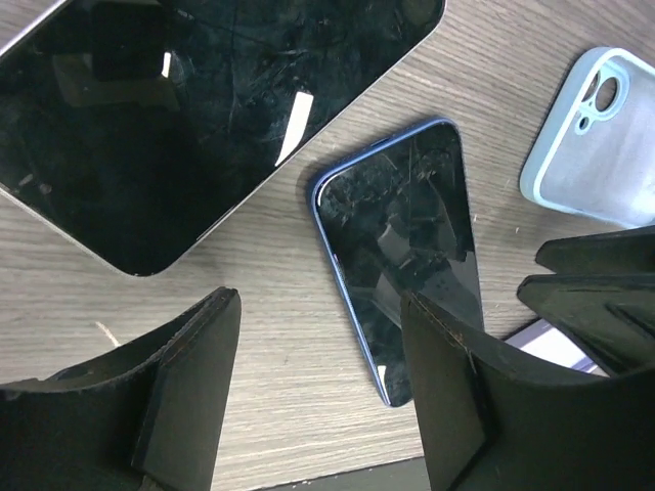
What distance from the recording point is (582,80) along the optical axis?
0.592 ft

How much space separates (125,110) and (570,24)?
184 millimetres

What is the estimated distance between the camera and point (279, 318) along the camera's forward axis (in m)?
0.18

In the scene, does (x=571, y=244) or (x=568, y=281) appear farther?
(x=571, y=244)

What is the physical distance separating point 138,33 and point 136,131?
25mm

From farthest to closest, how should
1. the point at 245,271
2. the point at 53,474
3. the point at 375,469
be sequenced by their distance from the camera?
the point at 375,469, the point at 245,271, the point at 53,474

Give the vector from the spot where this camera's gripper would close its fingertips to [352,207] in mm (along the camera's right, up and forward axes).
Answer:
(13, 34, 10)

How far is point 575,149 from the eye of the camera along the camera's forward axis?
20.6 centimetres

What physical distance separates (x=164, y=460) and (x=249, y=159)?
8.9cm

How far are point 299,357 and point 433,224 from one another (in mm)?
88

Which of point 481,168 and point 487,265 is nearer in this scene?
point 481,168

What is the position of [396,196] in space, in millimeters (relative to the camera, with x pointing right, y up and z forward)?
(28, 21, 166)

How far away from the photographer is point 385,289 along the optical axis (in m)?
0.19

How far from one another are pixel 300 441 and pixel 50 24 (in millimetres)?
208

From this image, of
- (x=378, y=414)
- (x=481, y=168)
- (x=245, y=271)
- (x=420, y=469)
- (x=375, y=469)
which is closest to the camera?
(x=245, y=271)

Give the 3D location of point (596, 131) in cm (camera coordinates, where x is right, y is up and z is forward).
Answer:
(13.9, 6.1, 20.7)

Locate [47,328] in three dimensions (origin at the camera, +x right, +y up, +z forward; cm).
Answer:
(-9.7, -2.8, 13.7)

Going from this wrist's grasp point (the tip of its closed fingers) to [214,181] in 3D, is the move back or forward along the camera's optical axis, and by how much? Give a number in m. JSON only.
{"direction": "back", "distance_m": 0.020}

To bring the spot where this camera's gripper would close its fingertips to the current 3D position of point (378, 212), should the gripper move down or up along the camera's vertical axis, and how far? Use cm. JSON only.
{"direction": "up", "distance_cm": 3.3}

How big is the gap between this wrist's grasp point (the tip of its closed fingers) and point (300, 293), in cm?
2.8

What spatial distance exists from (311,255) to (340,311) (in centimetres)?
3.6

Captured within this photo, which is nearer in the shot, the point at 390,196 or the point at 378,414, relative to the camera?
the point at 390,196

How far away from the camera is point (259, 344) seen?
178mm

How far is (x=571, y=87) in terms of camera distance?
0.18 metres

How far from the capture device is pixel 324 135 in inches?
5.86

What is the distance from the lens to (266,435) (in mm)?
206

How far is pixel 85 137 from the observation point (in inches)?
4.28
